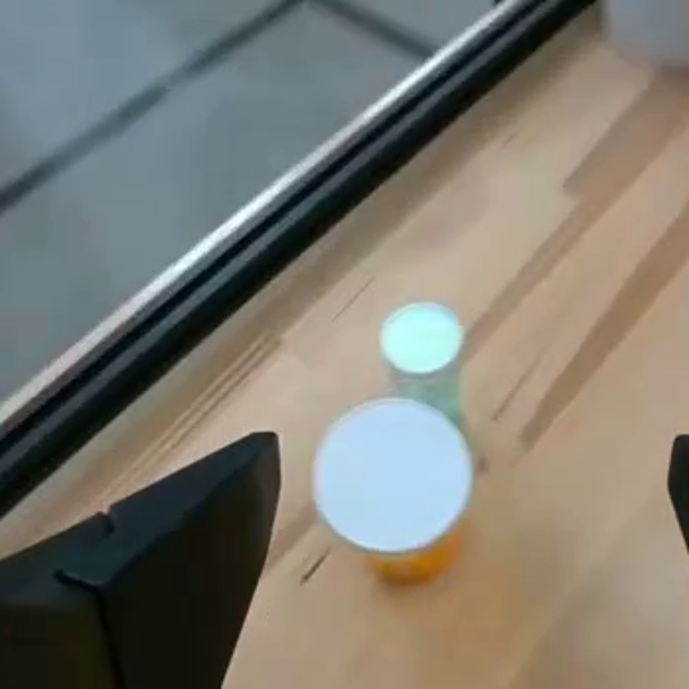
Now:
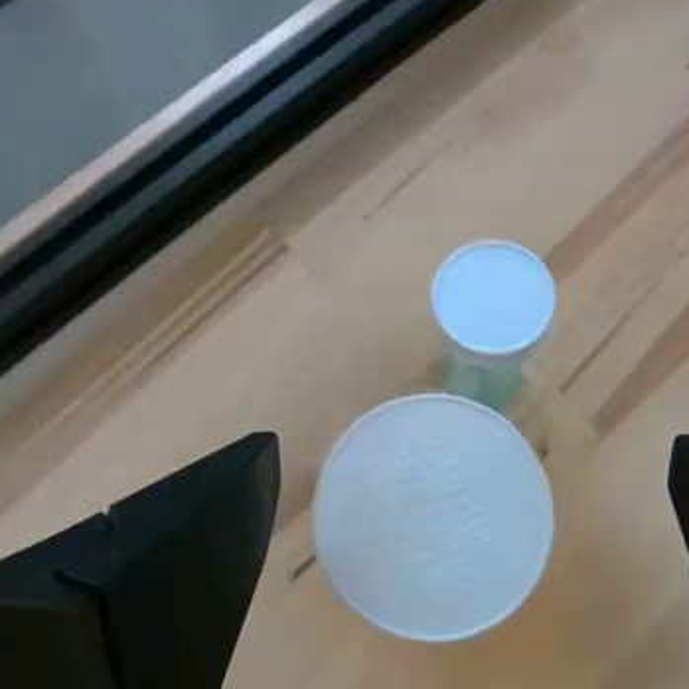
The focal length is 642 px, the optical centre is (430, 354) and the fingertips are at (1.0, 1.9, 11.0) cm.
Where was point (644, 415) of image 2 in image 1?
[556, 431]
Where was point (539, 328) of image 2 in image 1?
[453, 353]
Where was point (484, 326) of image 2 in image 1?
[418, 355]
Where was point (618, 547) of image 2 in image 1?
[547, 529]
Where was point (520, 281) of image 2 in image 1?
[441, 325]
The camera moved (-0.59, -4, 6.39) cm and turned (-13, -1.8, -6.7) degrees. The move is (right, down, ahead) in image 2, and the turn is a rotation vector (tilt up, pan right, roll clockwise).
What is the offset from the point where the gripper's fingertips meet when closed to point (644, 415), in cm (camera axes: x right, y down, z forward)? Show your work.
Match in image 1: (556, 431)
Lens distortion: small
Corrected for the turn = (556, 431) rotated by (13, 1.8, 6.7) degrees = (575, 301)
Parallax in y = 301 − 415 = -114 px
Pixels from centre = 301 − 354 = -53 px
Depth = (focal length × move down − pixels from centre × move ahead) / parallax = (642 × (-4) − (-53) × 6.39) / (-114) = (-2568 − (-338.67)) / (-114) = -2229.33 / (-114) = 19.6 cm
Right of the camera = (x − centre x) × depth / focal length = (644 − 430) × 19.6 / 642 = 6.5 cm
Down from the camera = (y − centre y) × depth / focal length = (415 − 354) × 19.6 / 642 = 1.9 cm
Offset = (right, down, depth) − fingertips = (6.5, 1.9, 19.6) − (1.0, 1.9, 11.0) = (5.5, 0.0, 8.6) cm
Between the fingers? no
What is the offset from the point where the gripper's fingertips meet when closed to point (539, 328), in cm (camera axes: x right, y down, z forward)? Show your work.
Match in image 1: (453, 353)
Lens distortion: small
Corrected for the turn = (453, 353) rotated by (13, 1.8, 6.7) degrees = (483, 209)
Parallax in y = 209 − 328 = -119 px
Pixels from centre = 209 − 354 = -145 px
Depth = (focal length × move down − pixels from centre × move ahead) / parallax = (642 × (-4) − (-145) × 6.39) / (-119) = (-2568 − (-926.55)) / (-119) = -1641.45 / (-119) = 13.8 cm
Right of the camera = (x − centre x) × depth / focal length = (539 − 430) × 13.8 / 642 = 2.3 cm
Down from the camera = (y − centre y) × depth / focal length = (328 − 354) × 13.8 / 642 = -0.6 cm
Offset = (right, down, depth) − fingertips = (2.3, -0.6, 13.8) − (1.0, 1.9, 11.0) = (1.3, -2.5, 2.8) cm
Between the fingers? no
